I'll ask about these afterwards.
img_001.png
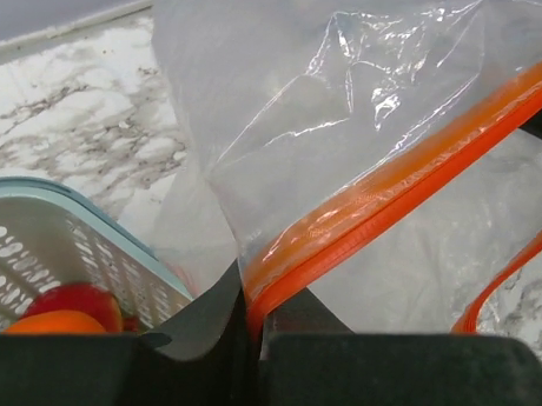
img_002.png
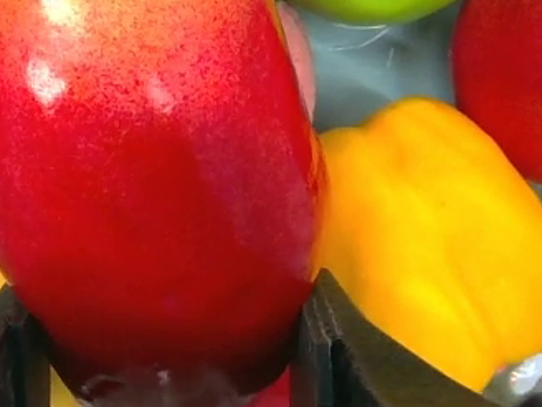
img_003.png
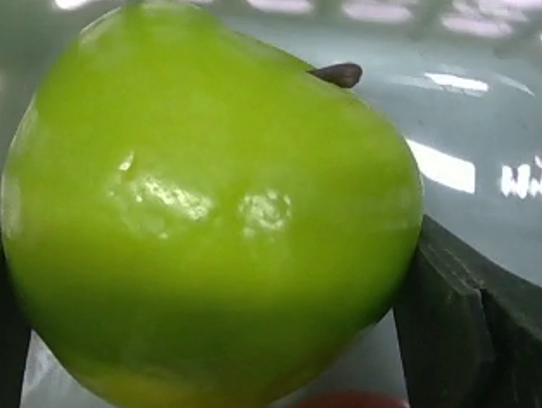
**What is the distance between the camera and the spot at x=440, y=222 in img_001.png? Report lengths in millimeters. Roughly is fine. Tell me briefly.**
Estimated at 494 millimetres.

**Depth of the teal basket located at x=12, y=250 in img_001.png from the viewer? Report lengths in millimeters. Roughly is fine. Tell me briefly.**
It's 312 millimetres away.

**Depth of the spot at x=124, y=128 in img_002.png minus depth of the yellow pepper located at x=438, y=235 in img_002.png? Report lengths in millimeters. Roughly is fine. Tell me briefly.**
Estimated -83 millimetres.

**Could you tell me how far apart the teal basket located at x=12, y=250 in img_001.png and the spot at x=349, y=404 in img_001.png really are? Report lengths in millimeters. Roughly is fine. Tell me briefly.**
Looks like 334 millimetres.

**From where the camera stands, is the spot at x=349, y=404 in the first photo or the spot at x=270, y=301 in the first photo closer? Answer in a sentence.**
The spot at x=349, y=404 in the first photo is the nearer one.

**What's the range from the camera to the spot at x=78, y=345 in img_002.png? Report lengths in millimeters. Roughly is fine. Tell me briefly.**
106 millimetres, roughly.

